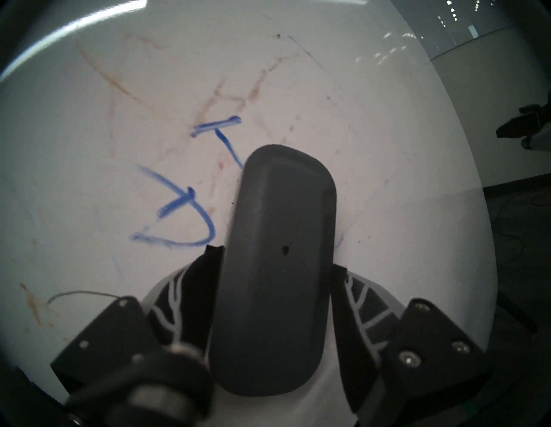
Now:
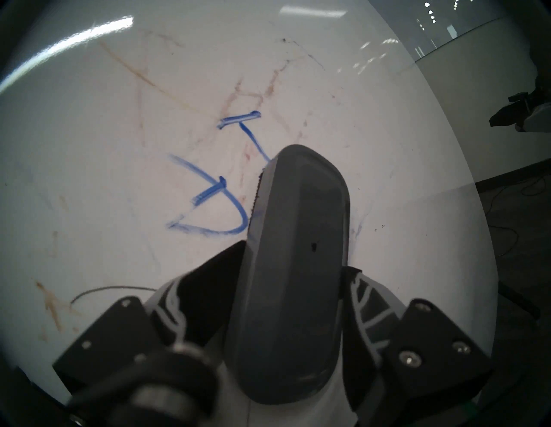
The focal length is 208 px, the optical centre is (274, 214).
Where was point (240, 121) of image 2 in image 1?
[217, 127]
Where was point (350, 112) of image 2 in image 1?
[346, 115]
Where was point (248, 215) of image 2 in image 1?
[216, 227]
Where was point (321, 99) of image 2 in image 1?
[313, 102]
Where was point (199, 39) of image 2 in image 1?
[181, 39]
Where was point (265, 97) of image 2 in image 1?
[248, 101]
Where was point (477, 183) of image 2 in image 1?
[485, 188]
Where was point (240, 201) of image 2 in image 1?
[208, 212]
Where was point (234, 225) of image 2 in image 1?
[200, 237]
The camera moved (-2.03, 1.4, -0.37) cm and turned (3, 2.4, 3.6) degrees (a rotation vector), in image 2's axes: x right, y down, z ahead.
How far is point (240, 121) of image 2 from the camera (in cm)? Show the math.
Match in image 1: (217, 127)
Lens distortion: small
With the camera's turn undone = (217, 127) rotated by (-3, -2.4, -3.6) degrees = (204, 142)
Shift in x = 204 - 240 = -36 px
Pixels from centre = 204 - 274 = -70 px
Depth = (focal length · move right - pixels from centre · move ahead) / shift = (208 · (-2.03) - (-70) · (-0.37)) / (-36) = (-422.24 - 25.9) / (-36) = -448.14 / (-36) = 12.4 cm
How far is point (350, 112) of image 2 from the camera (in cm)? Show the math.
Match in image 1: (346, 115)
Lens distortion: small
With the camera's turn undone = (346, 115) rotated by (-3, -2.4, -3.6) degrees = (329, 125)
Shift in x = 329 - 350 = -21 px
Pixels from centre = 329 - 274 = 55 px
Depth = (focal length · move right - pixels from centre · move ahead) / shift = (208 · (-2.03) - 55 · (-0.37)) / (-21) = (-422.24 - (-20.35)) / (-21) = -401.89 / (-21) = 19.1 cm
